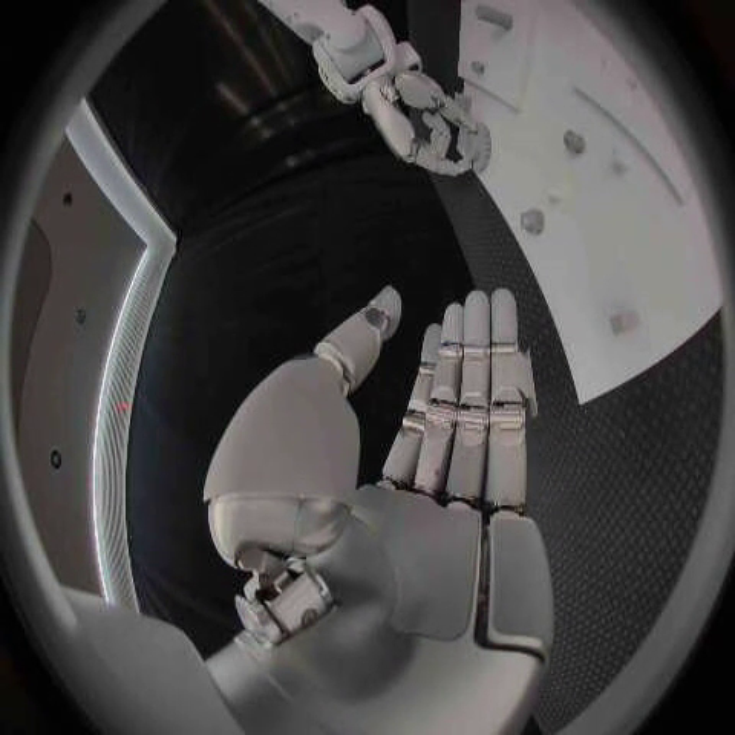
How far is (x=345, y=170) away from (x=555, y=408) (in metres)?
1.324

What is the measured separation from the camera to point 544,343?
0.194 meters

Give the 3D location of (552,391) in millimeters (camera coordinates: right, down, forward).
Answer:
(211, 23, 187)

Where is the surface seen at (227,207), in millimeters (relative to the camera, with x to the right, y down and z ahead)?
(-1025, -905, 1103)

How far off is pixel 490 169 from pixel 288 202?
112.4 centimetres

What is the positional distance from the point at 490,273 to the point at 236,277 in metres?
1.053

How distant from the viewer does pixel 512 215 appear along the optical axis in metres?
0.200

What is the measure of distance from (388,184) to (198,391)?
1206 millimetres

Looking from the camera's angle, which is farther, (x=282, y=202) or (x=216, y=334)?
(x=282, y=202)

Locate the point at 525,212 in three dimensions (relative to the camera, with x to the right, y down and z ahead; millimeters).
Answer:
(161, -129, 158)

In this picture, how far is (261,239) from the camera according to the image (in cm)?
92.0

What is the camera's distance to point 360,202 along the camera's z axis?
2.940ft

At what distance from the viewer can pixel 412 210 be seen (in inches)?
30.71

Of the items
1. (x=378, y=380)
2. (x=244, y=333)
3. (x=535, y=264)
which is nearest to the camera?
(x=535, y=264)

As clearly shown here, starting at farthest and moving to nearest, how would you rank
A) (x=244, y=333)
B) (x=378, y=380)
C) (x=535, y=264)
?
(x=244, y=333) > (x=378, y=380) > (x=535, y=264)

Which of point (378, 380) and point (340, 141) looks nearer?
point (378, 380)

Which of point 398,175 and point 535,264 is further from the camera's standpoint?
point 398,175

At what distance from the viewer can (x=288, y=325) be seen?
0.729m

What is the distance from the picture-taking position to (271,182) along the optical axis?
42.36 inches

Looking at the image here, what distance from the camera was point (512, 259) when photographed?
227mm

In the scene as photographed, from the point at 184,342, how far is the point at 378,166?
1.315 meters

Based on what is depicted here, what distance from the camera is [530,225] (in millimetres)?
158

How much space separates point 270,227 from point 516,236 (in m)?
1.128
